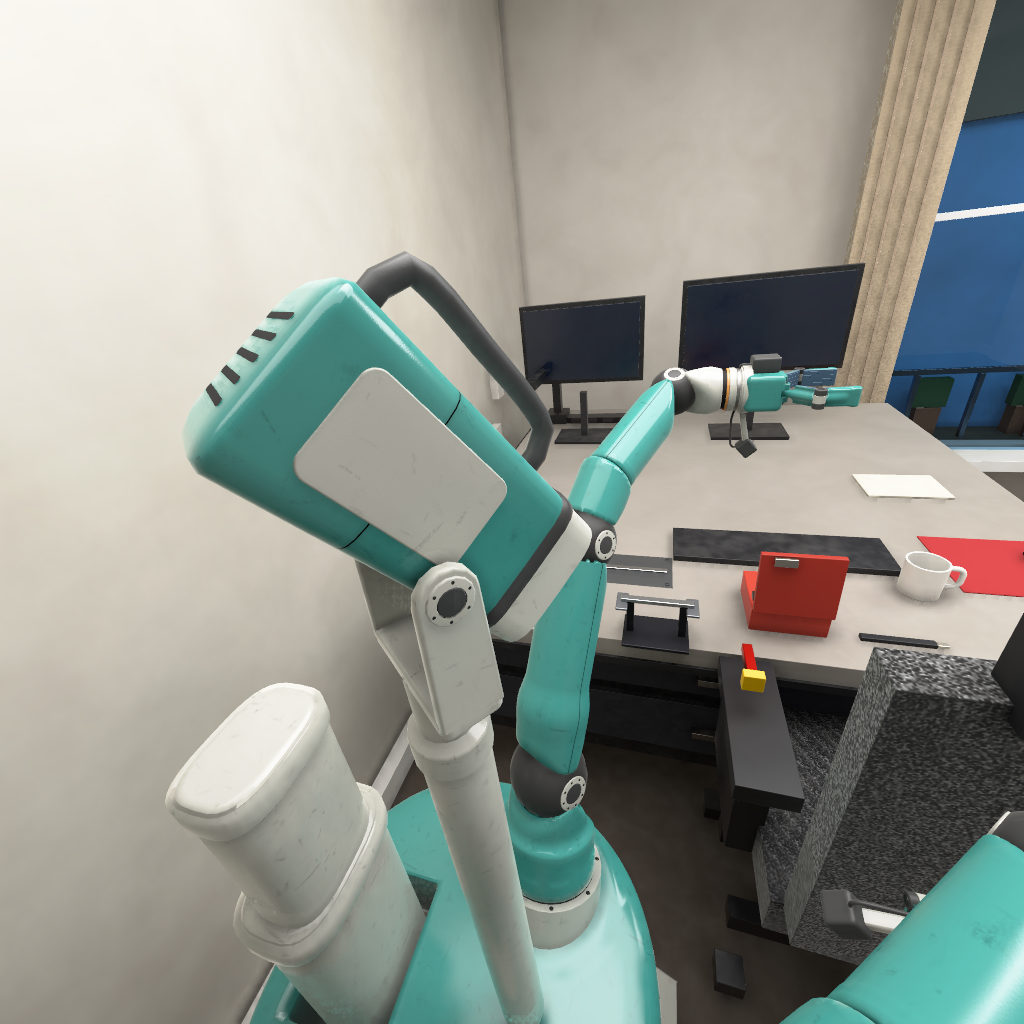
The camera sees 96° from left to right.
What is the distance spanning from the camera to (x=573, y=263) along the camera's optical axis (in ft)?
8.756

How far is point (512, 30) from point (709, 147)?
1.125 metres

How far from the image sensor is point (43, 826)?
2.220 feet

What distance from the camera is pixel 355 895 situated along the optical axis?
19.68 inches

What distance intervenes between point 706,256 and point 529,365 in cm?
127.5

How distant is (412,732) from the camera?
0.309 meters

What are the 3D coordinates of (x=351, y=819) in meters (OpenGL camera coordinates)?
(-0.177, -0.340, -0.507)

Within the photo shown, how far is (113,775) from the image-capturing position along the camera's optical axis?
0.763m

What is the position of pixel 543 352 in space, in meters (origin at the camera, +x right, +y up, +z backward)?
(0.138, 0.700, -2.015)

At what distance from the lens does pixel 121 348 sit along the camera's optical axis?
0.746 m

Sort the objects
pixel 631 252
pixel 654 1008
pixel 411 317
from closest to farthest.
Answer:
pixel 654 1008 < pixel 411 317 < pixel 631 252

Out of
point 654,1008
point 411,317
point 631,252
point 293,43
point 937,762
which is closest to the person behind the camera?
point 937,762

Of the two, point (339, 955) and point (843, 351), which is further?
point (843, 351)

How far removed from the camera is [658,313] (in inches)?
105.08

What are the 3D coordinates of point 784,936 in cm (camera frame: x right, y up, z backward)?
(61.0, -95.1, -102.8)

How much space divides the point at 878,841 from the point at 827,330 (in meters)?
1.757

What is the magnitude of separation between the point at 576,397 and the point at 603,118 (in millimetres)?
1427

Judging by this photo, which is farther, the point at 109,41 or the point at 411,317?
the point at 411,317

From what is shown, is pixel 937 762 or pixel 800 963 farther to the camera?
pixel 800 963

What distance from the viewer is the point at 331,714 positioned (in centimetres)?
128.3

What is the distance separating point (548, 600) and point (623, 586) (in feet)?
3.160

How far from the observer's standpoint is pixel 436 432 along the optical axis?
0.193 m

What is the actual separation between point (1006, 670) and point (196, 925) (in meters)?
1.378
